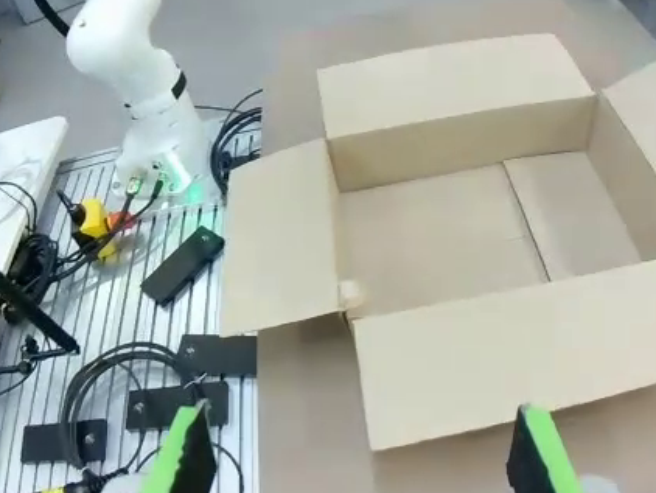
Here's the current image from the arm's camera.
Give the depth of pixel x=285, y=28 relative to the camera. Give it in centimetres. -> 271.0 centimetres
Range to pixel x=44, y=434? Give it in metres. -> 0.726 metres
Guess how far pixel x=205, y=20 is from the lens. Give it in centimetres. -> 295.4 centimetres
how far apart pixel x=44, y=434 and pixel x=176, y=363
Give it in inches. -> 9.6 inches
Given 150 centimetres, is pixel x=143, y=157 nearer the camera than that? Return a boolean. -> true
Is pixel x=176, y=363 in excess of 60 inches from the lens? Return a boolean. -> false
